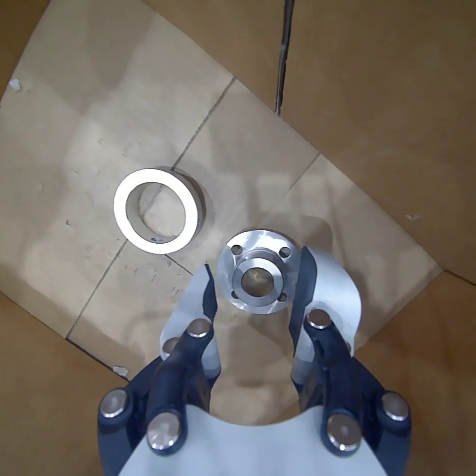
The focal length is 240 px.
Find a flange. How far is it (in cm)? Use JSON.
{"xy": [258, 265], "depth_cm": 14.7}
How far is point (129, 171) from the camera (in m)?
0.148
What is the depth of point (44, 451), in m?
0.126
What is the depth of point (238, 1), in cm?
6.3
